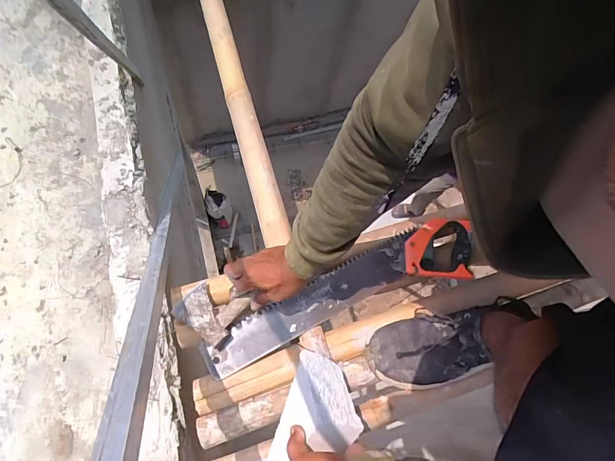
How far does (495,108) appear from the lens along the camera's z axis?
19.1 centimetres

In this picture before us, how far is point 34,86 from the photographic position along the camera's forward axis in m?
1.548

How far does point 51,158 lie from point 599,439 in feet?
5.742

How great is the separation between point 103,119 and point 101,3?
381 mm

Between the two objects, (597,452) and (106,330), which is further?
(106,330)

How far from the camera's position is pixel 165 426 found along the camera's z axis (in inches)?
26.42

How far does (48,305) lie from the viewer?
4.142 ft

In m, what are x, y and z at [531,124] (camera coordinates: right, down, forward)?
(0.111, -0.052, 0.201)

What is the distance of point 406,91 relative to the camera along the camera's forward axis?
13.42 inches

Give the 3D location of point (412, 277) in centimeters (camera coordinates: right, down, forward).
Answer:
(19.4, 8.8, 73.4)

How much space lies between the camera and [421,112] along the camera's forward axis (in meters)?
0.340

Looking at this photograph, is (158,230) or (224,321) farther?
(158,230)

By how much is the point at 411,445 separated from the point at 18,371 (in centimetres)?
129.4

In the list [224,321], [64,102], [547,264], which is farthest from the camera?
[64,102]

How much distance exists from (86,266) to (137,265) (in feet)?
2.344

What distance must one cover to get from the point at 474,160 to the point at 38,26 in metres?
2.172

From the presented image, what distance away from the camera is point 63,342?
1.226m

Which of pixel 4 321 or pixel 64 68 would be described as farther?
pixel 64 68

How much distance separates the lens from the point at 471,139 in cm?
21.3

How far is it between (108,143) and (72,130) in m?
0.827

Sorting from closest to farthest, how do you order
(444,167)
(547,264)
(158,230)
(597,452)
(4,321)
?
(597,452) → (547,264) → (444,167) → (158,230) → (4,321)

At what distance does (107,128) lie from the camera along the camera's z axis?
884 millimetres

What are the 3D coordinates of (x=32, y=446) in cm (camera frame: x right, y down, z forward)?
(-85.9, 68.0, 110.6)
